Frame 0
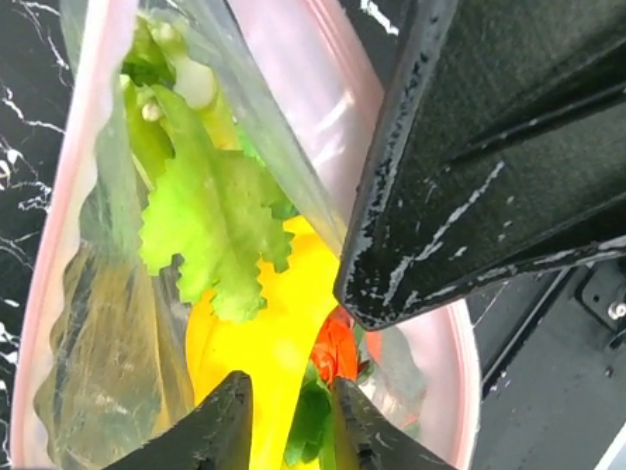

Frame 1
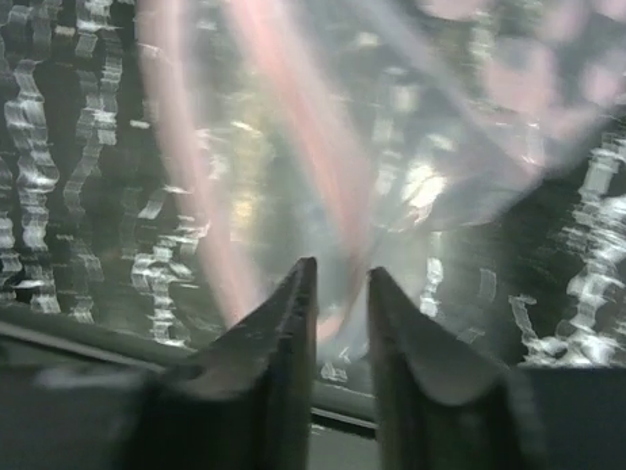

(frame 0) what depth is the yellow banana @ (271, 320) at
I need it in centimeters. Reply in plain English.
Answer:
Close to 17.6 cm.
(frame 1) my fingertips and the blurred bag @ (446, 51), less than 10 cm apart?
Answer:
nope
